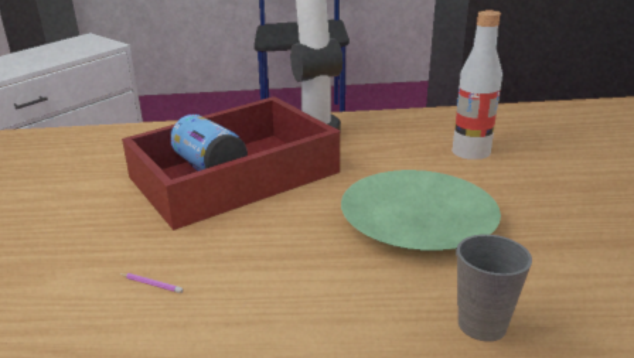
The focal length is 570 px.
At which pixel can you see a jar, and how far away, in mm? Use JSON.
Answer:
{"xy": [205, 142], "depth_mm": 852}

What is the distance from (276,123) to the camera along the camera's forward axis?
1.070m

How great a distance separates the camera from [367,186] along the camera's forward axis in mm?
892

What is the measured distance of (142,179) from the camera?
884mm

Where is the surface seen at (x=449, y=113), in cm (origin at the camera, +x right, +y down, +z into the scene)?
(24.9, -12.7, 117.3)

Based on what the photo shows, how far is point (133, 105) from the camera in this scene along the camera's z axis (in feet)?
6.311

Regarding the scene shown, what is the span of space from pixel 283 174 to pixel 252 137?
19.4cm

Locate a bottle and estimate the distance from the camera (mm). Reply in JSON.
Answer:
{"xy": [479, 92], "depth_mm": 947}

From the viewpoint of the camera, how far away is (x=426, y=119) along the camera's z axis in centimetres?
115.1

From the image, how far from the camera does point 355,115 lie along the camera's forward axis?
1178 millimetres

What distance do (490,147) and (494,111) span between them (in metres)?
0.067

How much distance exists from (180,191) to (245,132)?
281 mm

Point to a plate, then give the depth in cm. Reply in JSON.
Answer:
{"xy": [419, 208], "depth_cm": 86.1}

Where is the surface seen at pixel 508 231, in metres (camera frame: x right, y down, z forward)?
(0.249, 0.070, 0.818)

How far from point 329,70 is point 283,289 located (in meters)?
0.441

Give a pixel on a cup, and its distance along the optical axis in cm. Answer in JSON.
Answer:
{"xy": [488, 290], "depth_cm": 59.7}

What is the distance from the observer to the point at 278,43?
105.28 inches

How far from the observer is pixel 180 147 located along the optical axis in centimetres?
91.4
